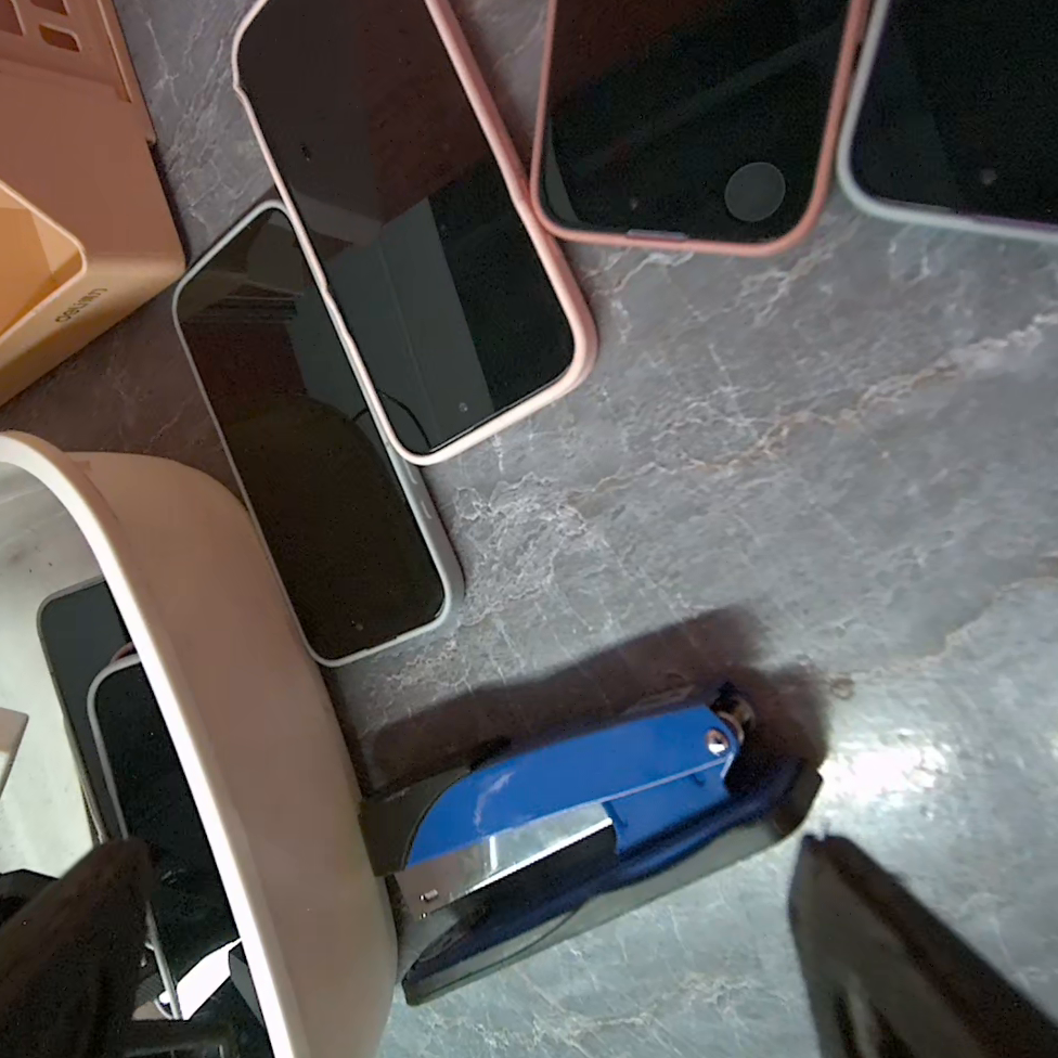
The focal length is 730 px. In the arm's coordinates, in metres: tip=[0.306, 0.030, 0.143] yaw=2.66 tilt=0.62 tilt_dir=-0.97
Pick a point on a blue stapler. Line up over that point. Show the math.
Blue stapler: pixel (571, 791)
Spot straight below the gripper: (714, 584)
Error right in the picture ≈ -0.029 m
Error up in the picture ≈ -0.056 m
Picture right, in the arm's axes = (cos(yaw), sin(yaw)) = (cos(2.66), sin(2.66)) = (-0.886, 0.463)
Picture up, in the arm's axes = (-sin(yaw), cos(yaw)) = (-0.463, -0.886)
Move = error right · picture right + error up · picture up = -0.029 · (-0.886, 0.463) + (-0.056) · (-0.463, -0.886) = (0.052, 0.036) m
New position = tip + move = (0.306, 0.030) + (0.052, 0.036) = (0.358, 0.066) m
Length of the move = √(0.052² + 0.036²) = 0.063 m
Lined up before moving (within 0.02 m)? 0.063 ≥ 0.02, so no
